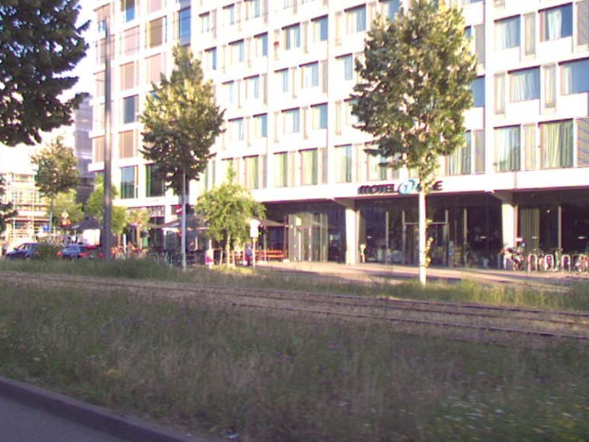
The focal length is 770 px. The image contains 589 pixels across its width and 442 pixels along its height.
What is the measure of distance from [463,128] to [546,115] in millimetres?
22050

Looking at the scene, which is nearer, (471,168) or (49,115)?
(49,115)

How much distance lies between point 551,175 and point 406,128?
21489mm

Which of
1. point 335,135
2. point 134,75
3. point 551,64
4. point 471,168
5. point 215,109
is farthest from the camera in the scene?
point 134,75

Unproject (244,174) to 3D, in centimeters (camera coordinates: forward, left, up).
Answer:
(5572, 365, 329)

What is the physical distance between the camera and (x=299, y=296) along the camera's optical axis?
17.7 metres

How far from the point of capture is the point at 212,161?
89.6ft

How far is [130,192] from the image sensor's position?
76.4 meters

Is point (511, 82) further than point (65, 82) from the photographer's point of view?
Yes

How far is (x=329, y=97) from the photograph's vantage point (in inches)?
1946

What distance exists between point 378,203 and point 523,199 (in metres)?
10.1

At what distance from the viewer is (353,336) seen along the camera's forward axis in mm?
9375

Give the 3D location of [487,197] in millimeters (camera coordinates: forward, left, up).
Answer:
(43637, -10903, 1289)

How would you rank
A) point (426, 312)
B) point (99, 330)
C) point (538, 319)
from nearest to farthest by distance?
point (99, 330) < point (538, 319) < point (426, 312)

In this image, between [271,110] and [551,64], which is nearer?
[551,64]

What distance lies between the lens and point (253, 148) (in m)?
54.6

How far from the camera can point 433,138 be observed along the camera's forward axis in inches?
737

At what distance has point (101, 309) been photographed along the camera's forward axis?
10358mm

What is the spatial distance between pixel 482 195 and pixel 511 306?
29.5 metres

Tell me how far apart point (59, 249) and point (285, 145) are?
73.3ft

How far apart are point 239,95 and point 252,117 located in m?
2.28

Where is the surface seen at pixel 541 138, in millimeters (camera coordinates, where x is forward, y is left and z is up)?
(39366, -12575, 4094)

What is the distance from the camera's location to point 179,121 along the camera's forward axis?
26465mm
